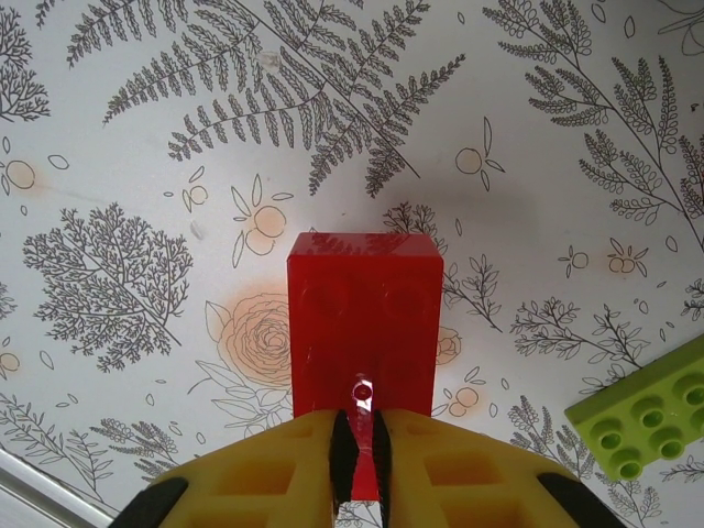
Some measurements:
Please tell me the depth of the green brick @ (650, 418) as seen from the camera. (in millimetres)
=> 152
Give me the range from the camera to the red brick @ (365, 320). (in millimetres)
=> 93
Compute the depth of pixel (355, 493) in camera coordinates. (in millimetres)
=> 108
